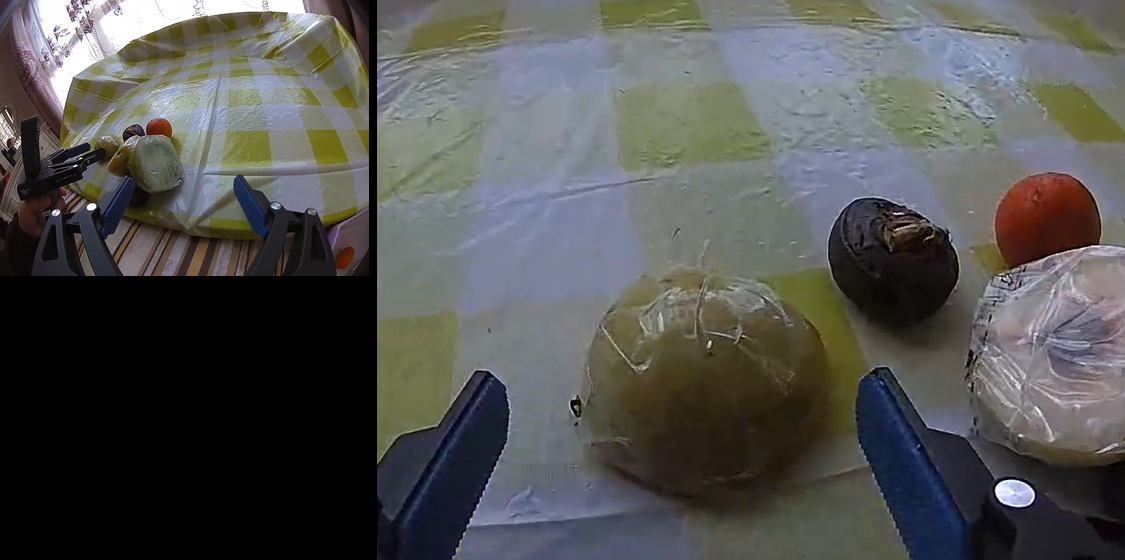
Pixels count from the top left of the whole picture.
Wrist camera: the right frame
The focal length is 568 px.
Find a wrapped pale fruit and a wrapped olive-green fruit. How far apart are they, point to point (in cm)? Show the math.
Wrapped pale fruit: at (1077, 357), depth: about 11.4 cm
Wrapped olive-green fruit: at (705, 394), depth: about 11.6 cm
Offset in the image plane: about 9.3 cm
Depth offset = 11.6 - 11.4 = 0.2 cm
Straight-line distance = sqrt(offset in the image plane^2 + depth offset^2) = sqrt(9.3^2 + 0.2^2) = 9.3 cm
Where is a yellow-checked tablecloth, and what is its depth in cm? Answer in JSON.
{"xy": [590, 141], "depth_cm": 21.6}
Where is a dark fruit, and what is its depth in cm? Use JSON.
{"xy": [893, 261], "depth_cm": 14.9}
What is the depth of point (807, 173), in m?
0.206
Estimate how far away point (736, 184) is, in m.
0.201
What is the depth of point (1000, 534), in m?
0.064
